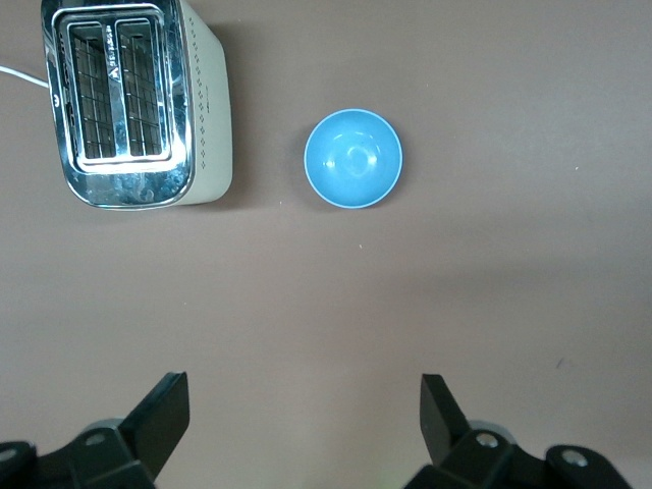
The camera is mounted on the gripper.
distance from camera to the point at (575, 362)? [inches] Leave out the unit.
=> 24.4
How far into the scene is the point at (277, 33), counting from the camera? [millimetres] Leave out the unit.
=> 571
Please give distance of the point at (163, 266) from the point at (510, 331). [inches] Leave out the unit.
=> 22.0
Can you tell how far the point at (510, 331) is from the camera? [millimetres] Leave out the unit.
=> 617
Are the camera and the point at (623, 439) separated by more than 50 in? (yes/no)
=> No
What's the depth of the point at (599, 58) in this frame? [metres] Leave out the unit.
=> 0.557
